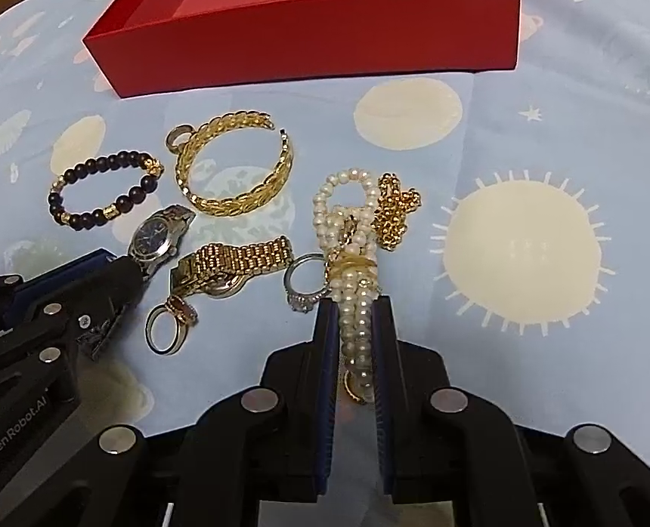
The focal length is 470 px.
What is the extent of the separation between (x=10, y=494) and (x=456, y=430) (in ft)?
0.644

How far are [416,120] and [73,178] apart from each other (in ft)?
0.633

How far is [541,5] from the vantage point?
217mm

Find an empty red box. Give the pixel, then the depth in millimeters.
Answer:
[307,32], 203 millimeters

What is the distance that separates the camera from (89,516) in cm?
5.5

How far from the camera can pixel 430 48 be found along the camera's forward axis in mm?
200

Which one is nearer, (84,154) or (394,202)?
(394,202)

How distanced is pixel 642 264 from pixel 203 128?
8.46 inches

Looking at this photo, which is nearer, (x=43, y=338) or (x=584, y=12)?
(x=43, y=338)

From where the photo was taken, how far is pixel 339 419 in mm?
150

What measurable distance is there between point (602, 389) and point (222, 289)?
14.5 centimetres

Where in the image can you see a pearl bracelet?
(353, 244)

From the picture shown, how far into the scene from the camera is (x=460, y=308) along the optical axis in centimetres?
15.7

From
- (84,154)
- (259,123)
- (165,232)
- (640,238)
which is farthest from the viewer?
(84,154)

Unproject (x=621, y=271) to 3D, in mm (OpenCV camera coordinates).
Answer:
(108, 7, 146)

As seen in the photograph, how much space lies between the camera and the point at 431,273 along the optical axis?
0.166m

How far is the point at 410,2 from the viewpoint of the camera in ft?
0.587

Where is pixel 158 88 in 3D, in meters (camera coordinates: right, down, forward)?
(-0.102, -0.102, 0.254)

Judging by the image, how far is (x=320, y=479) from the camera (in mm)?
73
